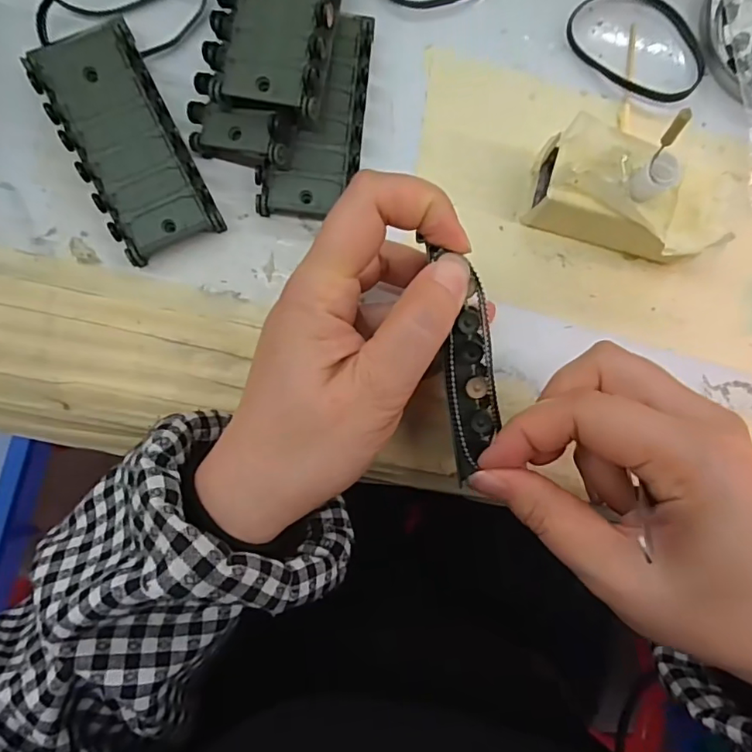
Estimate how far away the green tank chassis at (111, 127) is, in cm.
22.7
